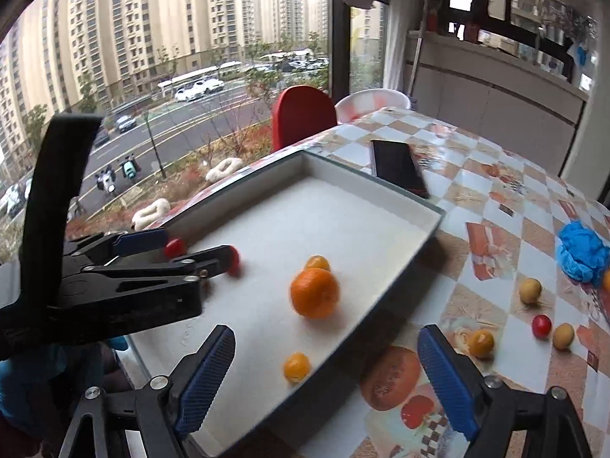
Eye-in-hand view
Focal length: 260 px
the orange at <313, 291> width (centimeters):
3.5
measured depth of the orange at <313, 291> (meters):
0.176
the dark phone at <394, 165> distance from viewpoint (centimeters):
36.4
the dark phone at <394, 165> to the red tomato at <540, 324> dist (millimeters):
292
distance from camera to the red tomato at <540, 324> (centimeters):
17.5
